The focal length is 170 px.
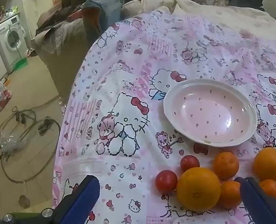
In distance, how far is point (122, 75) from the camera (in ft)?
1.301

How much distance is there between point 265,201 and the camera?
0.056 m

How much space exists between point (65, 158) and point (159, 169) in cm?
19.4

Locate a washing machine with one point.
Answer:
[11,38]

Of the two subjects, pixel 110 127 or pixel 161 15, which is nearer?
pixel 110 127

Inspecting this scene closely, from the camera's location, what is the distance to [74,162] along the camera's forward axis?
0.901ft

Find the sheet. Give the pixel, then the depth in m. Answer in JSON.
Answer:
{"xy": [120, 199], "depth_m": 0.205}

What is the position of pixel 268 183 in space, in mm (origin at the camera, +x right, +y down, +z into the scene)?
(194, 105, 175)

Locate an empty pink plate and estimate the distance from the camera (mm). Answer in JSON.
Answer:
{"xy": [210, 112], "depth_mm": 335}

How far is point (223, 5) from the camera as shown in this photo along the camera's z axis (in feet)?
3.783

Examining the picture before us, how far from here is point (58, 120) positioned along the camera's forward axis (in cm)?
105.8

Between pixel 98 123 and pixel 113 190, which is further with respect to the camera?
pixel 98 123

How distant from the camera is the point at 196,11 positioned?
30.87 inches

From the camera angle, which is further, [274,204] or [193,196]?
[193,196]

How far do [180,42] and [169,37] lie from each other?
0.193 ft

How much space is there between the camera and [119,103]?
32.7 cm

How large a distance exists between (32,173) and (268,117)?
1.119 meters

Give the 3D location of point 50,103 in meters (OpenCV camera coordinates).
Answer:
(-0.707, -0.087, 1.206)

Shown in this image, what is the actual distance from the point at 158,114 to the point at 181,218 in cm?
19.5

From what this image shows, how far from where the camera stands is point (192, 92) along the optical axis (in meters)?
0.374
